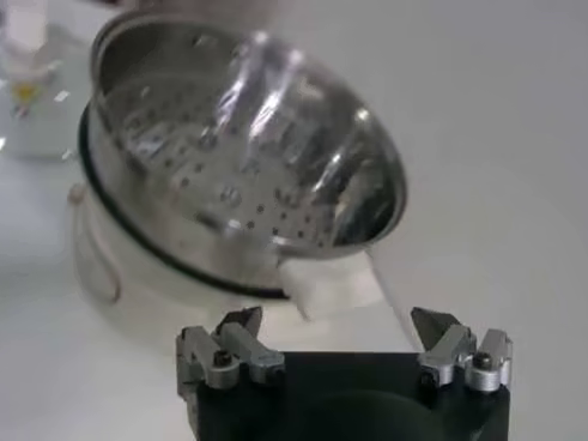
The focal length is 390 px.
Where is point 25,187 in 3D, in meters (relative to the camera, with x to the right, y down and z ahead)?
(-0.274, -0.034, 0.418)

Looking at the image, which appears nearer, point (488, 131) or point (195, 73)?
point (195, 73)

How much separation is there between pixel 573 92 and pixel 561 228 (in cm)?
13.9

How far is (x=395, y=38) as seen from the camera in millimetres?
616

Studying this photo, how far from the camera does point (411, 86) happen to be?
0.581 metres

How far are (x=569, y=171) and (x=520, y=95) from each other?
0.109 m

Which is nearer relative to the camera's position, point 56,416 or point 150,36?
point 56,416

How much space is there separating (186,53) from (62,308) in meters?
0.266

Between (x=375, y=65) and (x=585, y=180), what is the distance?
394mm

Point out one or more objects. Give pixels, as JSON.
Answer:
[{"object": "steamer", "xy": [246, 144]}]

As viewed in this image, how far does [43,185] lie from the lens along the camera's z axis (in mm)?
427

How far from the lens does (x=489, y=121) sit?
0.464 m

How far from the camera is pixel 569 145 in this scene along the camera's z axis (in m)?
0.382

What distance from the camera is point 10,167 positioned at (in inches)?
16.67

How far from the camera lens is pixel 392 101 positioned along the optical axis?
2.025 ft

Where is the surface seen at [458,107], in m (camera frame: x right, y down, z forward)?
(0.218, -0.150, 0.505)

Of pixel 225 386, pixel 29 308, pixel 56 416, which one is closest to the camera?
pixel 225 386

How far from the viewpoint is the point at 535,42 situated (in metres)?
0.418
